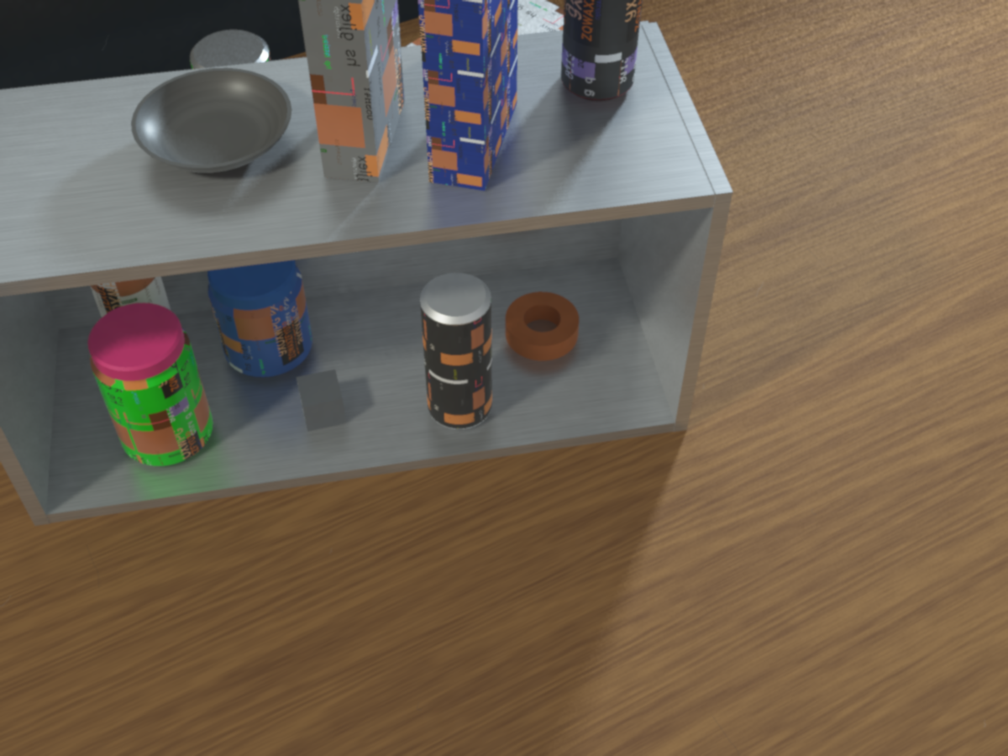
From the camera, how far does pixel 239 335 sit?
3.240 ft

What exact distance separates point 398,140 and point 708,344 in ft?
1.193

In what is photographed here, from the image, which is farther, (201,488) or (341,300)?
(341,300)

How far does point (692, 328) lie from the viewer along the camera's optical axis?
914mm

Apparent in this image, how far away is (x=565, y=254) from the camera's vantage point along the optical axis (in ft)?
3.641

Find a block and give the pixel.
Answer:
[321,400]

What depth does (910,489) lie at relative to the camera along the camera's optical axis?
0.975m

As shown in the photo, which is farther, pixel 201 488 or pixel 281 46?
pixel 281 46

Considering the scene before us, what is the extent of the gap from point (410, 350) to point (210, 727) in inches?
14.05

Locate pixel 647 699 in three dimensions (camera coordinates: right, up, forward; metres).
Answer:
(0.100, -0.225, 0.860)

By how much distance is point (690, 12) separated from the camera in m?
1.395

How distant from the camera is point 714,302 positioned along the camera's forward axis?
1.105 metres

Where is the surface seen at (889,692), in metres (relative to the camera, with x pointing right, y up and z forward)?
(0.272, -0.221, 0.864)

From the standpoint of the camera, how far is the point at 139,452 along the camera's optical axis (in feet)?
3.135

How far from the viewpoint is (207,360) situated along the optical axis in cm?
104.4

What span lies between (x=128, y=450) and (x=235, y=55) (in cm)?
41.1

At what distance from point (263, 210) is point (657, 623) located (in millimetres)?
407

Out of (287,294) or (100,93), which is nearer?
(100,93)
